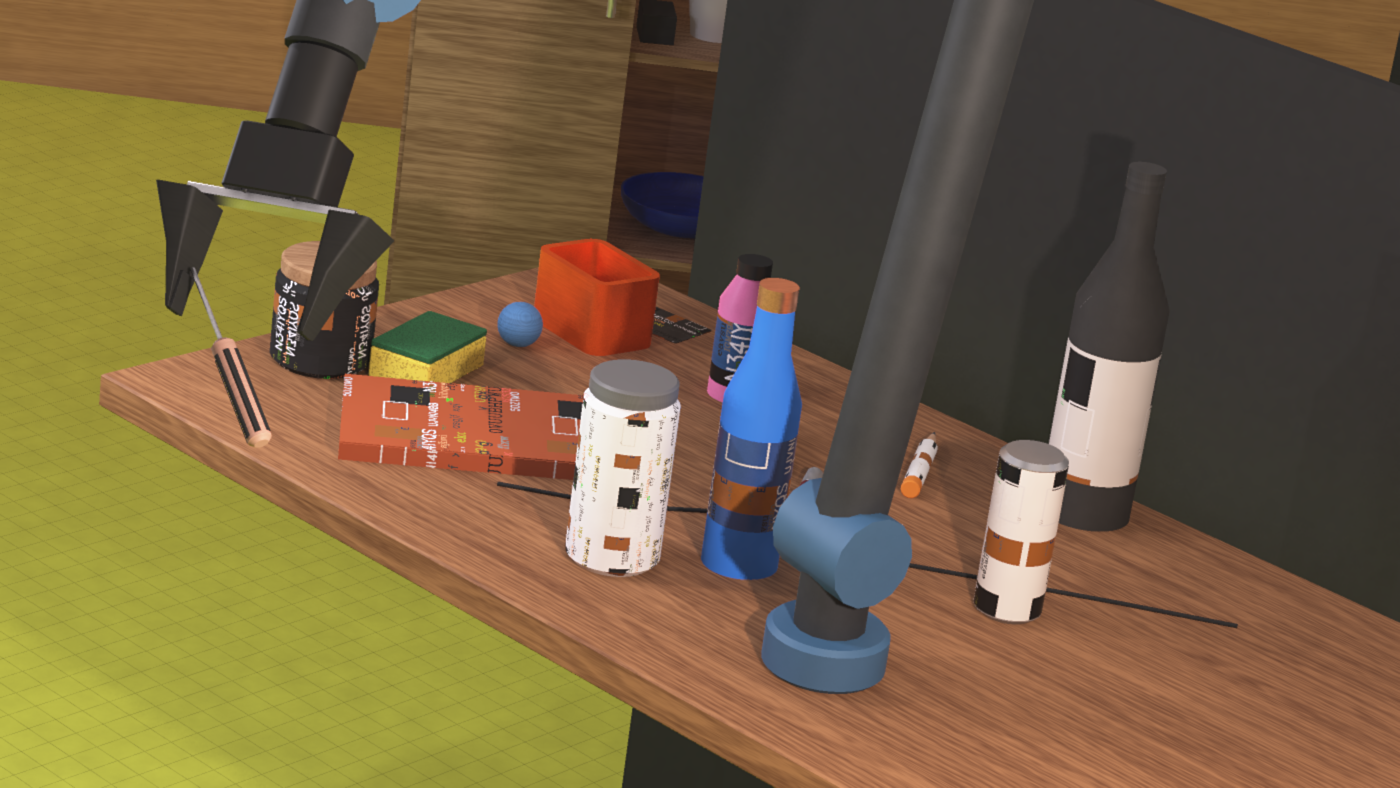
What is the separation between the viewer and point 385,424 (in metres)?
2.753

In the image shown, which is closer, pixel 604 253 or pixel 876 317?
pixel 876 317

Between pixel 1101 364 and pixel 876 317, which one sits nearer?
pixel 876 317

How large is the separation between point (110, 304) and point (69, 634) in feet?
3.244

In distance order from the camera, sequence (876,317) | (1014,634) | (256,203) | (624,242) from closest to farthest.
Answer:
(256,203) → (876,317) → (1014,634) → (624,242)

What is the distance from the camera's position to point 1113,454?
9.013ft

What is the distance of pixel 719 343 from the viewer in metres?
2.913

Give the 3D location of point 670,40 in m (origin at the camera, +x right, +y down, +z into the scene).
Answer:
(-0.037, -0.442, 4.258)

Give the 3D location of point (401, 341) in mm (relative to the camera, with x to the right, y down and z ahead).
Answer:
(-251, -44, 2867)

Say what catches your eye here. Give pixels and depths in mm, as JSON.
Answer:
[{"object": "ball", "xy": [520, 324], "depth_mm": 2958}, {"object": "book", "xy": [459, 427], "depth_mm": 2766}]

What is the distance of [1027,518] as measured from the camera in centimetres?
255.5

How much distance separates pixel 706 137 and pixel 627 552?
2.010 m

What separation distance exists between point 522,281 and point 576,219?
45.60 inches

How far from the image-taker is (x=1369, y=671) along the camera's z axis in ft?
8.519

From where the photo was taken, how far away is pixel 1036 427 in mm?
3099

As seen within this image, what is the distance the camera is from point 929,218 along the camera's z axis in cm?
234.8

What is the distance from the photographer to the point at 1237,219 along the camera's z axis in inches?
114.25

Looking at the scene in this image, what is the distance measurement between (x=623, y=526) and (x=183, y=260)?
1.850ft
